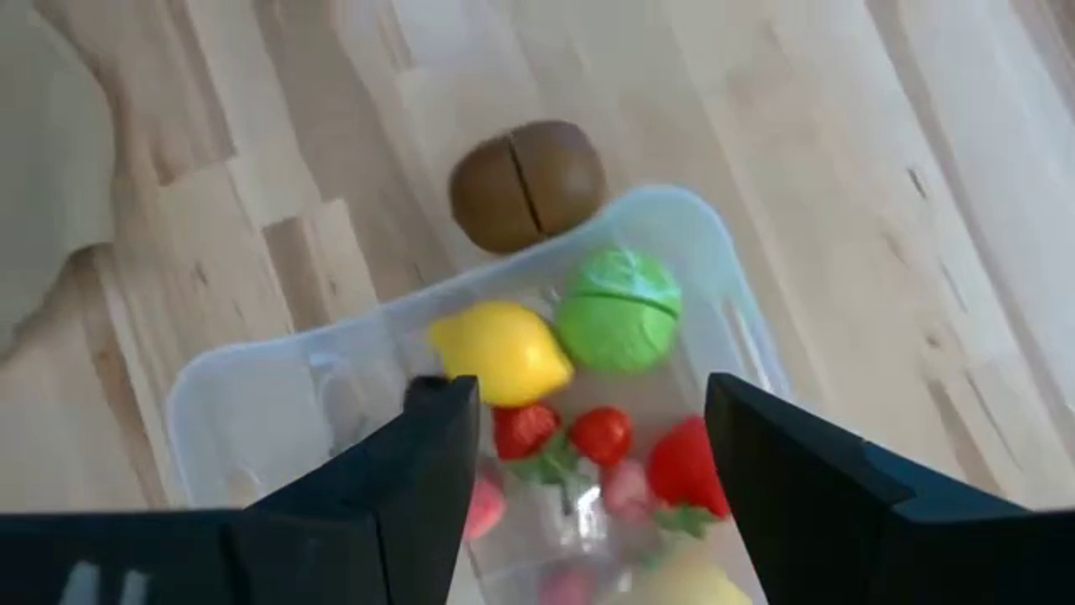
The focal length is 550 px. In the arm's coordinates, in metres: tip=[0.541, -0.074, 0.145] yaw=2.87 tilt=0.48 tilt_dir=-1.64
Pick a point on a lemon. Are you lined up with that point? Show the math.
Lemon: pixel (501, 352)
Spot straight below the gripper: (601, 381)
Offset right in the image ≈ -0.039 m
Offset up in the image ≈ 0.012 m
Image right, in the arm's axes = (cos(yaw), sin(yaw)) = (cos(2.87), sin(2.87)) = (-0.963, 0.268)
Image up, in the arm's axes = (-sin(yaw), cos(yaw)) = (-0.268, -0.963)
Move = offset right × image right + offset up × image up = -0.039 × (-0.963, 0.268) + 0.012 × (-0.268, -0.963) = (0.034, -0.022) m
New position = tip + move = (0.541, -0.074) + (0.034, -0.022) = (0.575, -0.096) m
Distance to move = √(0.034² + (-0.022)²) = 0.040 m
Lined up (within 0.02 m)? 0.040 ≥ 0.02, so no
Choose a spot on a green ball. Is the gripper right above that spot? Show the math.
Green ball: pixel (620, 310)
Spot straight below the gripper: (601, 381)
Offset right in the image ≈ 0.008 m
Offset up in the image ≈ 0.028 m
Image right, in the arm's axes = (cos(yaw), sin(yaw)) = (cos(2.87), sin(2.87)) = (-0.963, 0.268)
Image up, in the arm's axes = (-sin(yaw), cos(yaw)) = (-0.268, -0.963)
Move = offset right × image right + offset up × image up = 0.008 × (-0.963, 0.268) + 0.028 × (-0.268, -0.963) = (-0.015, -0.025) m
New position = tip + move = (0.541, -0.074) + (-0.015, -0.025) = (0.526, -0.099) m
Distance to move = √((-0.015)² + (-0.025)²) = 0.029 m
Lined up (within 0.02 m)? 0.029 ≥ 0.02, so no
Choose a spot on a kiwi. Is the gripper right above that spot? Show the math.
Kiwi: pixel (524, 182)
Spot straight below the gripper: (601, 381)
Offset right in the image ≈ -0.030 m
Offset up in the image ≈ 0.079 m
Image right, in the arm's axes = (cos(yaw), sin(yaw)) = (cos(2.87), sin(2.87)) = (-0.963, 0.268)
Image up, in the arm's axes = (-sin(yaw), cos(yaw)) = (-0.268, -0.963)
Move = offset right × image right + offset up × image up = -0.030 × (-0.963, 0.268) + 0.079 × (-0.268, -0.963) = (0.008, -0.084) m
New position = tip + move = (0.541, -0.074) + (0.008, -0.084) = (0.549, -0.158) m
Distance to move = √(0.008² + (-0.084)²) = 0.084 m
Lined up (within 0.02 m)? 0.084 ≥ 0.02, so no
